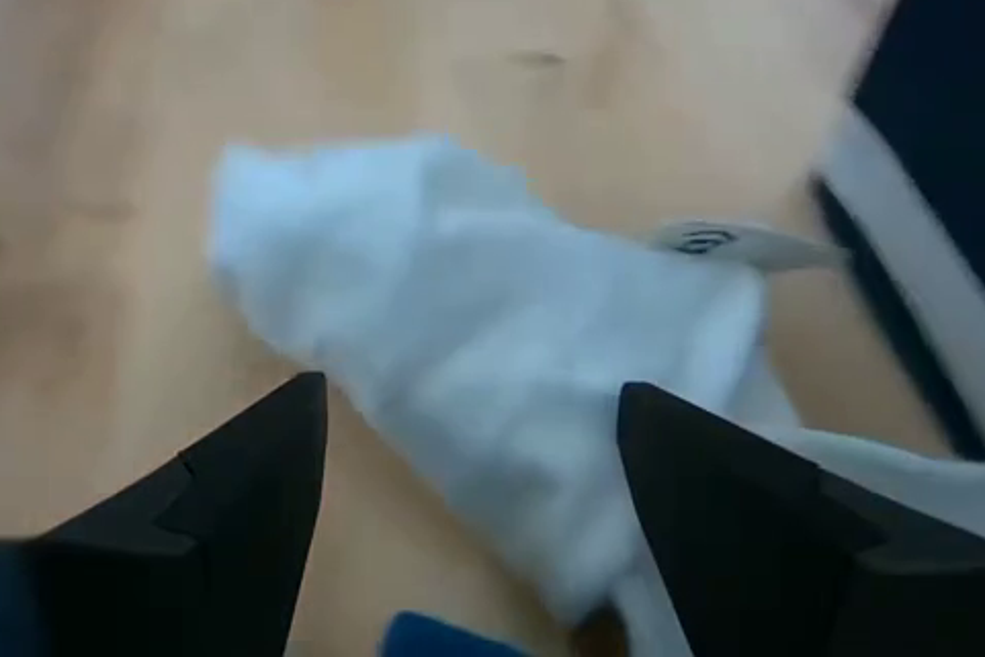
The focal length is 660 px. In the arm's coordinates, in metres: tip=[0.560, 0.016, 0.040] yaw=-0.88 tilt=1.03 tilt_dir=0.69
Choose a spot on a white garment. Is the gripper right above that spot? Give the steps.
White garment: pixel (519, 371)
Where the gripper would land: (471, 451)
Offset right in the image ≈ 0.009 m
Offset up in the image ≈ 0.013 m
Image right, in the arm's axes = (cos(yaw), sin(yaw)) = (cos(-0.88), sin(-0.88)) = (0.637, -0.771)
Image up, in the arm's axes = (-sin(yaw), cos(yaw)) = (0.771, 0.637)
Move = offset right × image right + offset up × image up = 0.009 × (0.637, -0.771) + 0.013 × (0.771, 0.637) = (0.016, 0.001) m
Goal = tip + move = (0.560, 0.016) + (0.016, 0.001) = (0.576, 0.017) m
Distance to move = √(0.016² + 0.001²) = 0.016 m
Lined up (within 0.02 m)? 0.016 < 0.02, so yes
